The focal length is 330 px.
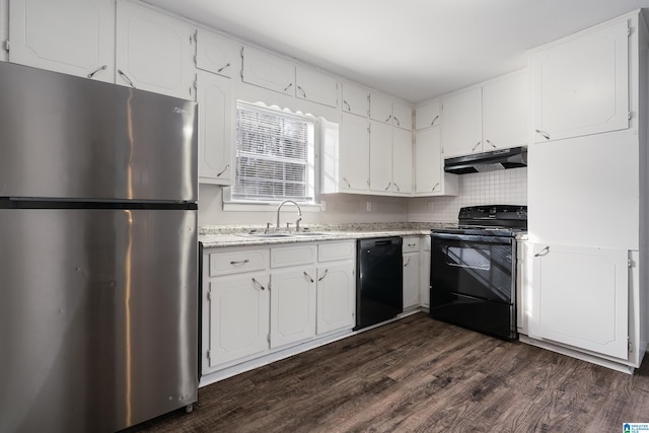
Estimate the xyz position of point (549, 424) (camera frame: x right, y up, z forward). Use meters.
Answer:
(1.16, -1.07, 1.69)

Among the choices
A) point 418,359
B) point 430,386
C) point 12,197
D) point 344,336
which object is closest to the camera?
point 12,197

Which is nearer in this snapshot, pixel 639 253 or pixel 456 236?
pixel 639 253

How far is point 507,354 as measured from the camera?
100 inches

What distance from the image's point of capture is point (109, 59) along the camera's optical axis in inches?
78.5

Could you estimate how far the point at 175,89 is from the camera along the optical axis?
224cm

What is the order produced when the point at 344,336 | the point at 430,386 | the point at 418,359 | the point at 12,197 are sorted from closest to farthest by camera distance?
the point at 12,197
the point at 430,386
the point at 418,359
the point at 344,336

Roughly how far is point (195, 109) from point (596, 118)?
2726mm

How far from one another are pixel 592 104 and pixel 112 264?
3219 millimetres

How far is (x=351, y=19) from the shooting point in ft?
7.57

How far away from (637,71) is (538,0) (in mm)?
851

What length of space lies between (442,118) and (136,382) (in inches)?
144

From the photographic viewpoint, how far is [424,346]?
2676 mm

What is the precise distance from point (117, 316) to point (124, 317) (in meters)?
0.03

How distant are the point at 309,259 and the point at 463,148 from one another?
7.00 feet

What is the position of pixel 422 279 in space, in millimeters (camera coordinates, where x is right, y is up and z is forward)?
(1066, -685, 3568)

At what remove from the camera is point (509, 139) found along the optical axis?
10.3ft

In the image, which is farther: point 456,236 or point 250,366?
point 456,236

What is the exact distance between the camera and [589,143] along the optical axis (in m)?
2.39

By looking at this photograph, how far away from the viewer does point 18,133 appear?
4.32 feet

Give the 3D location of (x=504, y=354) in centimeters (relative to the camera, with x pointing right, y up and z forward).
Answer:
(140, -107, 254)

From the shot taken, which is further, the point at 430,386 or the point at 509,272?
the point at 509,272

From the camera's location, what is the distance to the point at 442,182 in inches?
146
